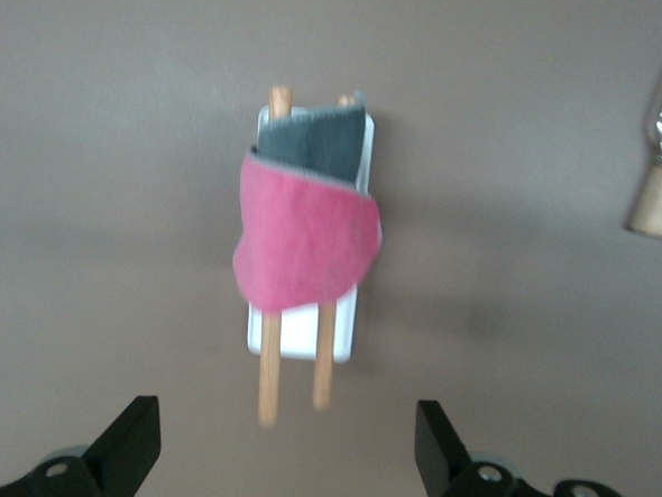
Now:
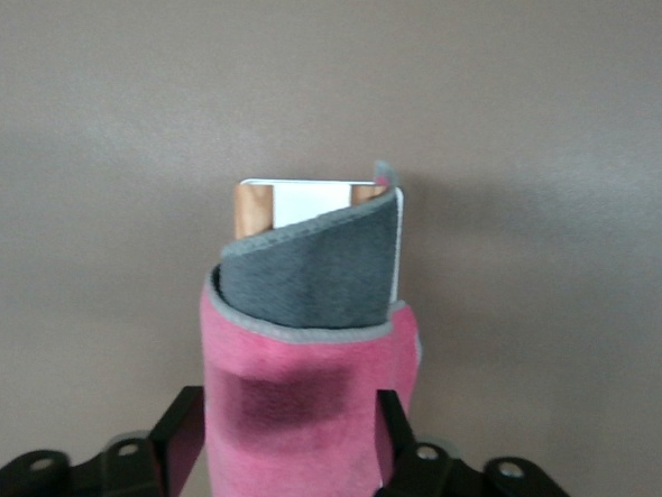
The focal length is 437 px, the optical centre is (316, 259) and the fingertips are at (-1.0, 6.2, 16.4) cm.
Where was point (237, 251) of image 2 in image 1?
[269, 128]
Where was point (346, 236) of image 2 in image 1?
[332, 125]
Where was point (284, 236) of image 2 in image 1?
[297, 120]
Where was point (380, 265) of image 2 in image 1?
[352, 148]
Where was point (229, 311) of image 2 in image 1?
[263, 158]
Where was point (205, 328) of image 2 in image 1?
[243, 178]
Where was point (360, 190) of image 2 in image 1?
[342, 98]
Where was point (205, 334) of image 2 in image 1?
[243, 182]
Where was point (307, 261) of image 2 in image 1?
[309, 136]
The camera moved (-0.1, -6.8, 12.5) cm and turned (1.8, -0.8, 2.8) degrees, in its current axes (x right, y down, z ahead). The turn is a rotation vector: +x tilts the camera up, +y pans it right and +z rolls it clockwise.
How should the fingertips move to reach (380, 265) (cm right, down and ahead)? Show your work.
In image 1: (352, 148)
Lens distortion: small
With the camera's turn undone = (352, 148) rotated by (-1.8, 0.8, -2.8) degrees = (353, 161)
Shift in y = 161 − 265 = -104 px
Pixels from centre = 161 − 259 = -98 px
Depth = (focal length × move down − pixels from centre × move ahead) / shift = (437 × (-6.8) − (-98) × 12.5) / (-104) = (-2971.6 − (-1225)) / (-104) = -1746.6 / (-104) = 16.8 cm
Right of the camera = (x − centre x) × depth / focal length = (380 − 316) × 16.8 / 437 = 2.5 cm
Down from the camera = (y − centre y) × depth / focal length = (265 − 259) × 16.8 / 437 = 0.2 cm
From the fingertips = (right, down, depth) − fingertips = (2.5, 0.2, 16.8) − (-1.0, 6.2, 16.4) = (3.5, -6.0, 0.4) cm
If I closed now, would that point be between the fingertips? no
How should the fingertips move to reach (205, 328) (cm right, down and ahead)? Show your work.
In image 1: (243, 178)
Lens distortion: small
With the camera's turn undone = (243, 178) rotated by (-1.8, 0.8, -2.8) degrees = (246, 196)
Shift in y = 196 − 328 = -132 px
Pixels from centre = 196 − 259 = -63 px
Depth = (focal length × move down − pixels from centre × move ahead) / shift = (437 × (-6.8) − (-63) × 12.5) / (-132) = (-2971.6 − (-787.5)) / (-132) = -2184.1 / (-132) = 16.5 cm
Right of the camera = (x − centre x) × depth / focal length = (205 − 316) × 16.5 / 437 = -4.2 cm
Down from the camera = (y − centre y) × depth / focal length = (328 − 259) × 16.5 / 437 = 2.6 cm
From the fingertips = (right, down, depth) − fingertips = (-4.2, 2.6, 16.5) − (-1.0, 6.2, 16.4) = (-3.2, -3.6, 0.1) cm
If I closed now, would that point be between the fingertips? no
